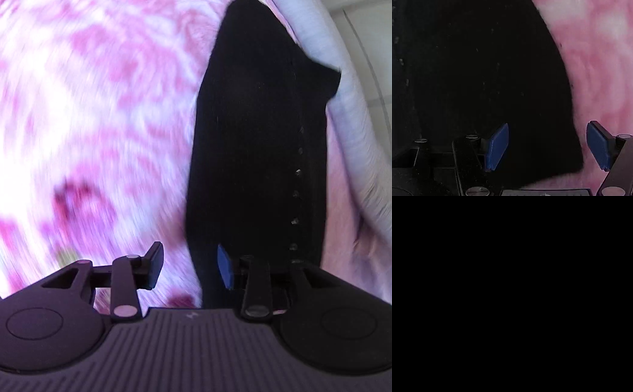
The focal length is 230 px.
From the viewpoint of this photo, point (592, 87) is 179 millimeters away.
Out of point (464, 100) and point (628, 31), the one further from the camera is point (464, 100).
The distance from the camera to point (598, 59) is 179 millimeters.
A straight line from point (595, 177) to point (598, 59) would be 99 millimeters long.
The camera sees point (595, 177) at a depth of 172 millimeters.
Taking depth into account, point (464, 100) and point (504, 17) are 100 millimeters apart.
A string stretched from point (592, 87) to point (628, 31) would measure 56 millimeters.
